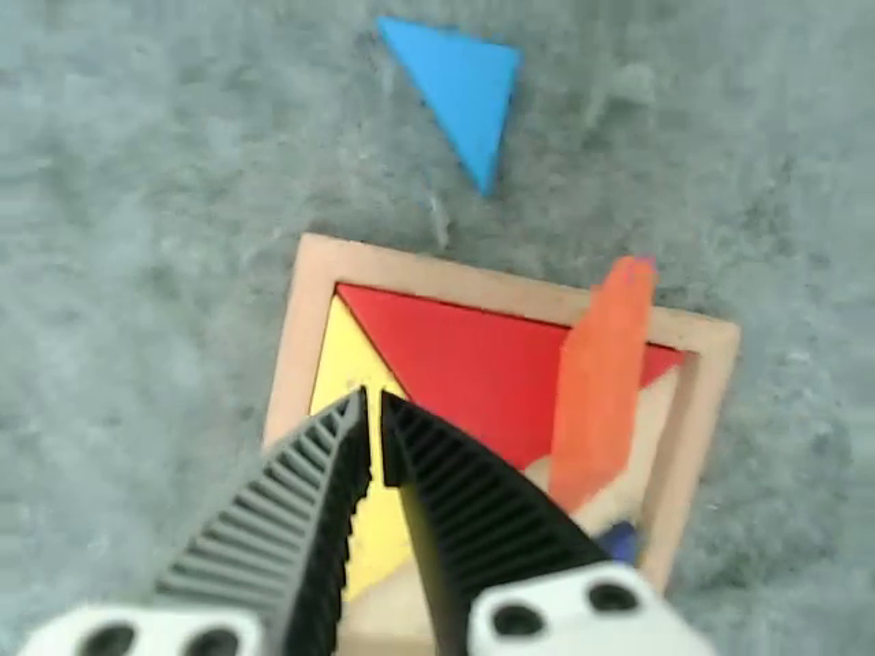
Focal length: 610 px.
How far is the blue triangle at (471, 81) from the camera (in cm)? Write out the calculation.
Physical size ≈ 2.5 cm
Edges: (430, 108), (517, 52)
Size in pixels = √((517 - 430)² + (108 - 52)²) = 103 px
Depth = focal length × physical size / size in pixels = 610 × 2.5 / 103 = 14.8 cm
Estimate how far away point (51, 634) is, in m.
0.068
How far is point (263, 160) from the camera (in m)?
0.153
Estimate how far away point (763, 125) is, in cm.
17.4
